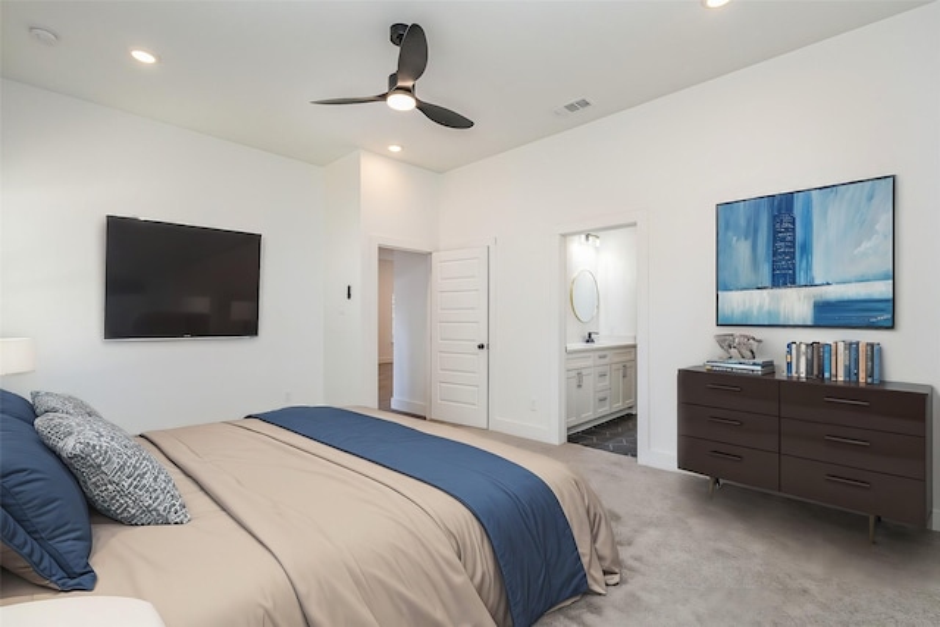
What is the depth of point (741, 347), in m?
3.080
